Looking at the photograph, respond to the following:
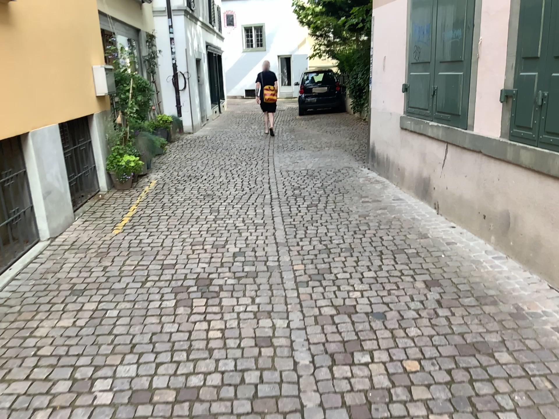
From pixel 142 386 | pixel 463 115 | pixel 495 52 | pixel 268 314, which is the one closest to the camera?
pixel 142 386

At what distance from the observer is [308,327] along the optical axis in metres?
2.76

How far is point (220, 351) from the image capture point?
8.32 ft

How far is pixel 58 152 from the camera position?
4.48 m

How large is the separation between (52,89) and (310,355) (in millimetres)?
3489

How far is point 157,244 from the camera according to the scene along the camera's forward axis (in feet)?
13.5

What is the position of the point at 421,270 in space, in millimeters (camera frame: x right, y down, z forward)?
(1077, 447, 3412)

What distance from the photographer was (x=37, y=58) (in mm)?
4082

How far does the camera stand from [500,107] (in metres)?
3.49

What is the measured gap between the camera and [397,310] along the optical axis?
9.48ft

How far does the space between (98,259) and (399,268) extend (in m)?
2.40

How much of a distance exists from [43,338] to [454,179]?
11.6 feet

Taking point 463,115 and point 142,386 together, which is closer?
point 142,386

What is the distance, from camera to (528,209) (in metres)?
3.23

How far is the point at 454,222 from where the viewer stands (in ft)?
14.2

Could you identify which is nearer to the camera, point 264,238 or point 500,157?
point 500,157

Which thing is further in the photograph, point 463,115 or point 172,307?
point 463,115

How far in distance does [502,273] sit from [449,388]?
1.41 m

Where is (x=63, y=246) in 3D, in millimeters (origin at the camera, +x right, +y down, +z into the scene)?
(-1874, 327, 4117)

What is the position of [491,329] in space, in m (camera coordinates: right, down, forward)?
(1.22, 0.67, 2.61)

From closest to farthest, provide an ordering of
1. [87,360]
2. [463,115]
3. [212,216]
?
1. [87,360]
2. [463,115]
3. [212,216]

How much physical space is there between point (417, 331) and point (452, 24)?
9.35 ft

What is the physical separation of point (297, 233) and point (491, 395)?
7.87ft
